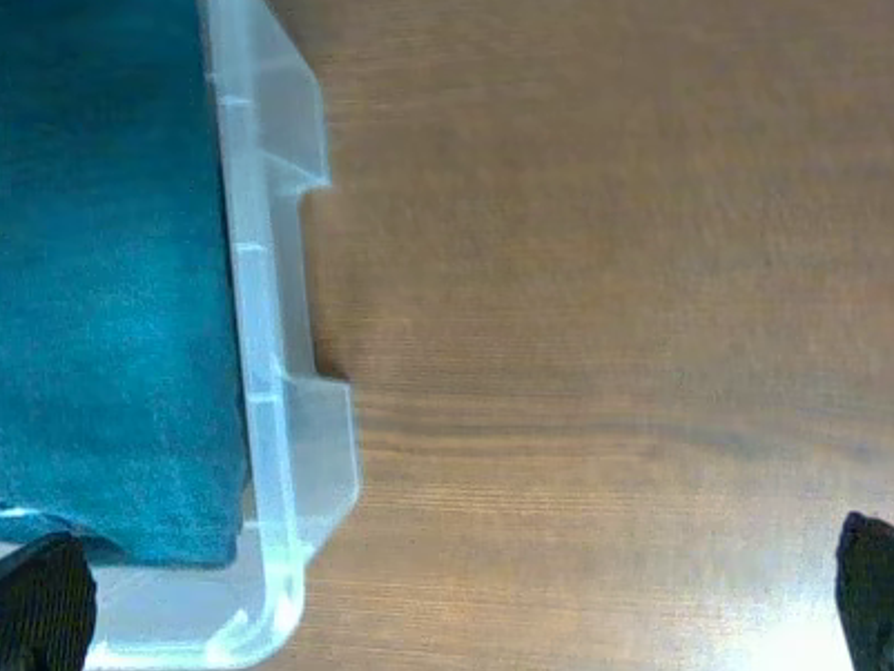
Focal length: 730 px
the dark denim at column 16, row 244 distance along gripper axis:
18.5 centimeters
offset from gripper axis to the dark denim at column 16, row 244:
left by 15.9 centimeters, down by 2.0 centimeters
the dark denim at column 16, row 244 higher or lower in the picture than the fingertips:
higher
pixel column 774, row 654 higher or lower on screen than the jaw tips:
lower
